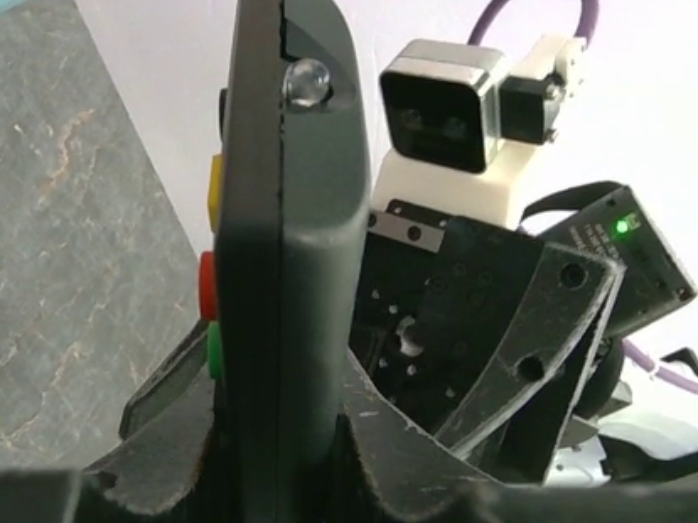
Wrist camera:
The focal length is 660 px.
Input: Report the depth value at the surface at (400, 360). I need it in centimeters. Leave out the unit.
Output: 26.2
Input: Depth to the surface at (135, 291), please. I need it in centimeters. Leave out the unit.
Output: 58.5
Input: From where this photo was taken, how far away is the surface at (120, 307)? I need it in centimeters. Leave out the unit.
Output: 54.8
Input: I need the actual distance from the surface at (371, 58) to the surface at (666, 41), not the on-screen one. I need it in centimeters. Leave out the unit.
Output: 30.9
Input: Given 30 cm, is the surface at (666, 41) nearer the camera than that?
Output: nope
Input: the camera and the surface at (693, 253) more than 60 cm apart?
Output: yep
